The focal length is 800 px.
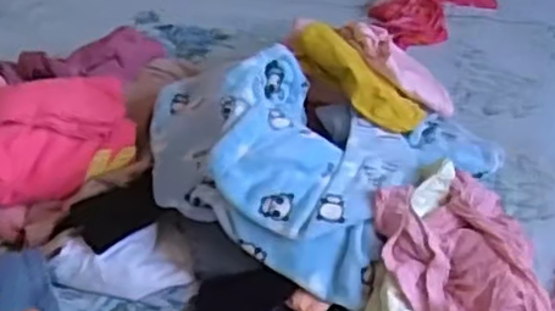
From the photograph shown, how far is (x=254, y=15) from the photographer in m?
1.796

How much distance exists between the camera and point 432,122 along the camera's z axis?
1.421 meters

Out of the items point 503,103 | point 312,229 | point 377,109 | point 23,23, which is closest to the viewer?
point 312,229

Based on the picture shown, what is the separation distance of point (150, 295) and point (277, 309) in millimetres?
184

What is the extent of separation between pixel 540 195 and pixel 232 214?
0.581 metres

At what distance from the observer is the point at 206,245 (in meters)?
1.167

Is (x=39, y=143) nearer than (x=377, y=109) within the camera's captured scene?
Yes

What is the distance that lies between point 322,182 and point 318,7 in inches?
30.08

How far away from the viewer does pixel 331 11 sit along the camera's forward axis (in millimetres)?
1780

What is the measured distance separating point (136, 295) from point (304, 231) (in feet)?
0.861

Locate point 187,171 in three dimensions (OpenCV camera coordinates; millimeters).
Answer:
(-134, 23, 1186)

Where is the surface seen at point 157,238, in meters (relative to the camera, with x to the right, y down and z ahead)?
(-0.181, 0.126, 1.212)

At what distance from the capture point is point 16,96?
1.176 metres

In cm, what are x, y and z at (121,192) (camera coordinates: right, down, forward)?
(-23.3, 5.5, 119.4)

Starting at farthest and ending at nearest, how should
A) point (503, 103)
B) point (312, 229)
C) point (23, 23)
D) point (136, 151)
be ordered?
point (23, 23) → point (503, 103) → point (136, 151) → point (312, 229)

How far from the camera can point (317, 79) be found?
1464 mm

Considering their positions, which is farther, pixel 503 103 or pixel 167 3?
pixel 167 3

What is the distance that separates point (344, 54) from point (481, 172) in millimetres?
310

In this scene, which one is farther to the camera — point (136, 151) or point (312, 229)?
point (136, 151)

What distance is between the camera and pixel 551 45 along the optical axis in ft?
5.733

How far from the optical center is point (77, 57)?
1.364m

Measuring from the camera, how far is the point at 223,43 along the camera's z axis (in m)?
1.676

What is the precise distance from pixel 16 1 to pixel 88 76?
62.7 centimetres
